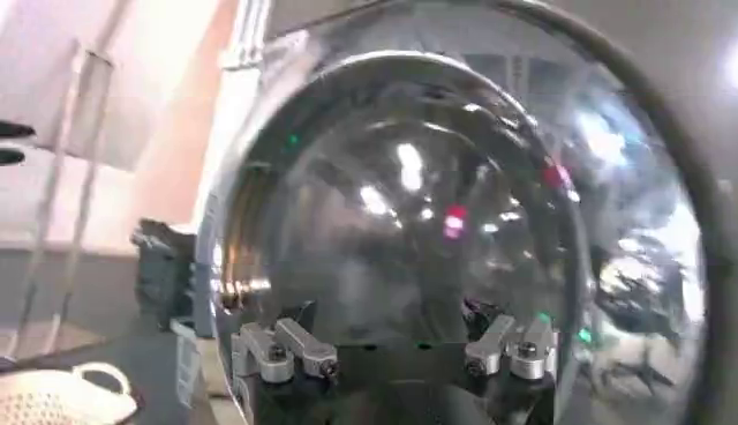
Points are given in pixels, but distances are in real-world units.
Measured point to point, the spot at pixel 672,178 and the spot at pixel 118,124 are 171 centimetres apart.
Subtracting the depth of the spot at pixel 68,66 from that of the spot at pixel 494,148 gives -91 centimetres.
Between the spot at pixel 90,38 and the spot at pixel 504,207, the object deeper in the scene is the spot at pixel 90,38.
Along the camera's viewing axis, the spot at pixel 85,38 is 127 centimetres out.
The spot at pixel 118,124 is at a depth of 145 centimetres.
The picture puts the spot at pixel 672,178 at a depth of 28 centimetres.
